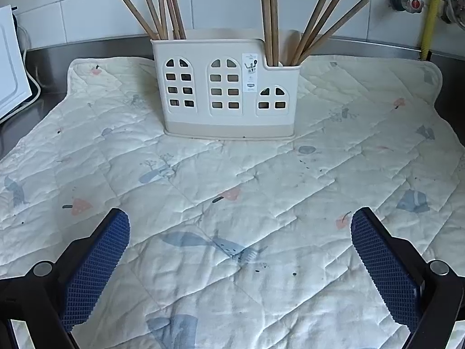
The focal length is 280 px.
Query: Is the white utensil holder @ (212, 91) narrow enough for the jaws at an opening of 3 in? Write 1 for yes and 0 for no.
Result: 0
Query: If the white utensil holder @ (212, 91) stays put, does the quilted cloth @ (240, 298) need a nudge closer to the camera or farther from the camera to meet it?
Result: farther
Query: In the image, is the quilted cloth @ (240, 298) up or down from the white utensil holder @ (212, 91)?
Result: down
